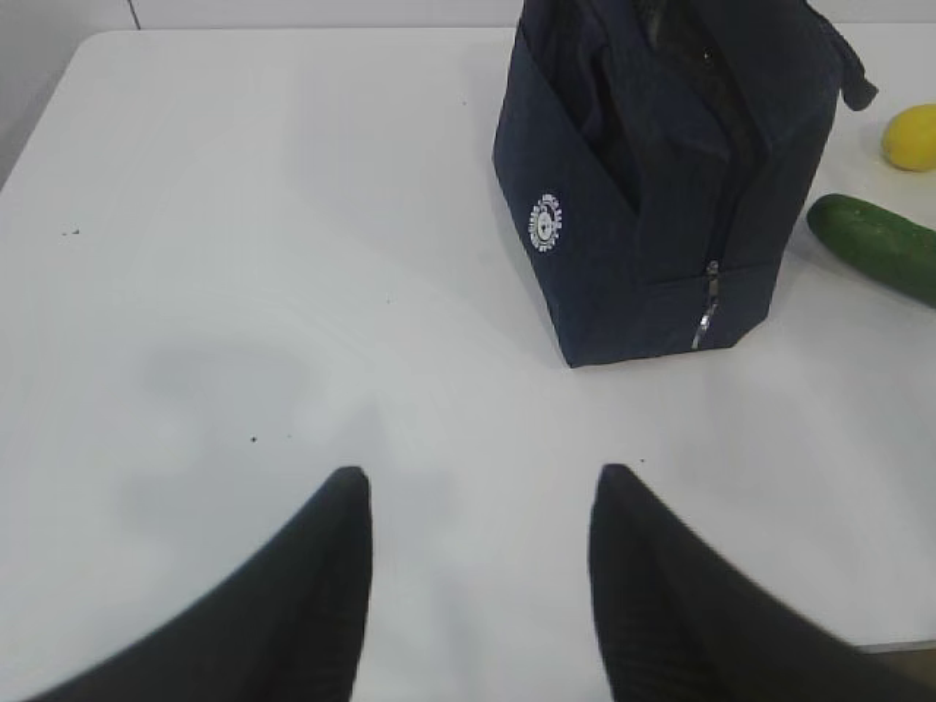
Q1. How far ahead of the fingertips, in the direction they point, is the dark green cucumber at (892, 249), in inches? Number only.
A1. 12.6

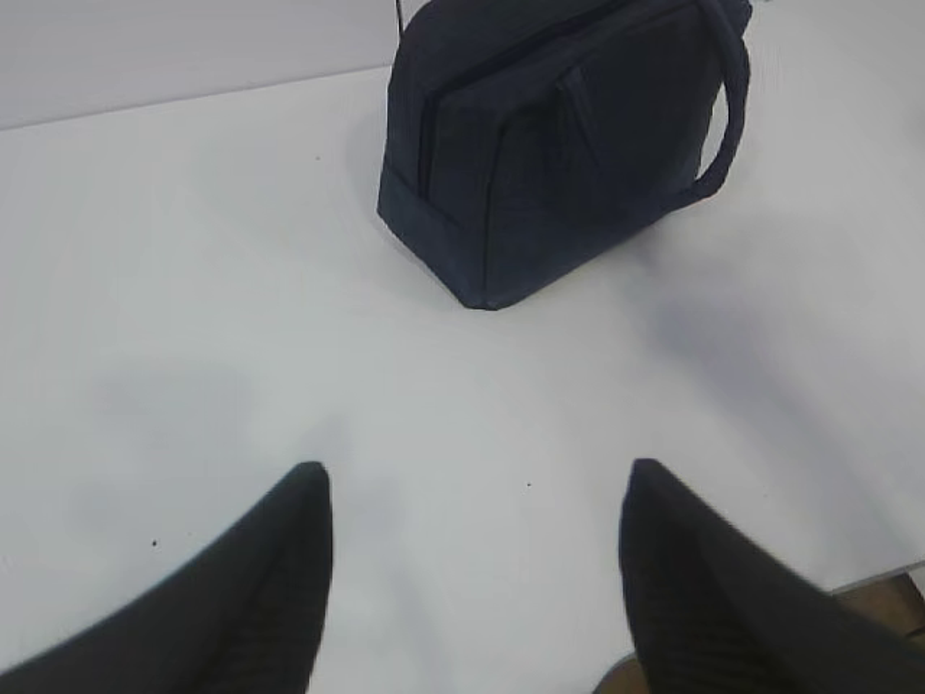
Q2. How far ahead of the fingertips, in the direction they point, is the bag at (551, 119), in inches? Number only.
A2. 12.5

